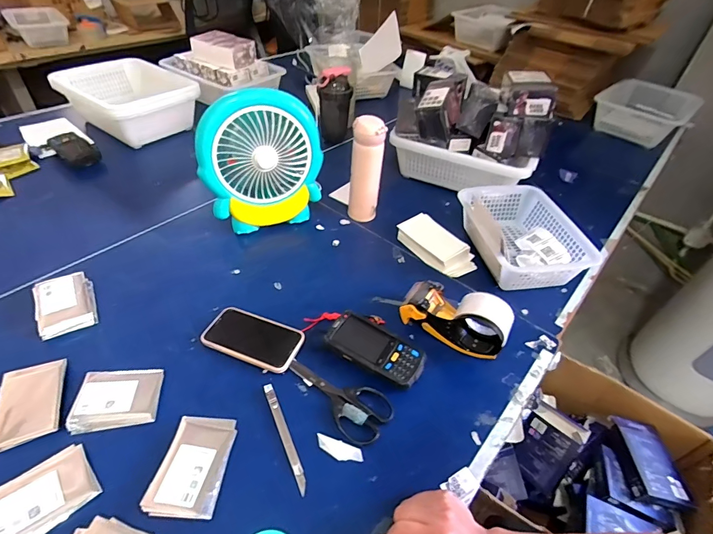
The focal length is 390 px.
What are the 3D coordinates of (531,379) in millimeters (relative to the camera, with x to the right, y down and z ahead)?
(271, 174, 598)

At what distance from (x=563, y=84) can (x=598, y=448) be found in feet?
3.801

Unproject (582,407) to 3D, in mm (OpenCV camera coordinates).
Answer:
(504, 313, 862)

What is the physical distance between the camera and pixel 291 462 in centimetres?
48.9

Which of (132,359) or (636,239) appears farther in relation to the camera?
(636,239)

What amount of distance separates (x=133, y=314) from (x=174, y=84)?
3.036 feet

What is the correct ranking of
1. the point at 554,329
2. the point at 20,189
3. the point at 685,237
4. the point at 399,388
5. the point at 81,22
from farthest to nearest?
the point at 81,22
the point at 685,237
the point at 20,189
the point at 554,329
the point at 399,388

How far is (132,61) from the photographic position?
123.6 centimetres

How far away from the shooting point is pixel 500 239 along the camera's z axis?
2.267 ft

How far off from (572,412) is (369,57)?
1426 millimetres

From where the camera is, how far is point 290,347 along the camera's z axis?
0.612 meters

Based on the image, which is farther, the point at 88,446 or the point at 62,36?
the point at 62,36

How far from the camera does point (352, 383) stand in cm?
56.6

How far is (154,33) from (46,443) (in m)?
2.166

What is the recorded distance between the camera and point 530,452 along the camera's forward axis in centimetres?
77.4

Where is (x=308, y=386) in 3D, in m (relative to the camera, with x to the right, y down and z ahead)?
(-0.070, 0.175, 0.567)

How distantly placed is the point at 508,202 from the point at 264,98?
57.3cm

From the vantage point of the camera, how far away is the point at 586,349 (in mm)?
1598

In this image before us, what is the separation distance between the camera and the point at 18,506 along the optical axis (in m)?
0.427

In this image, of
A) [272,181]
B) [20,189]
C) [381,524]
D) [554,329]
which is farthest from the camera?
[20,189]

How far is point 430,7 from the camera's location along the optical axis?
206.1 cm

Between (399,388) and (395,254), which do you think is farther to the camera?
(395,254)

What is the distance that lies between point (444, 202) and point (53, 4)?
215.6 centimetres
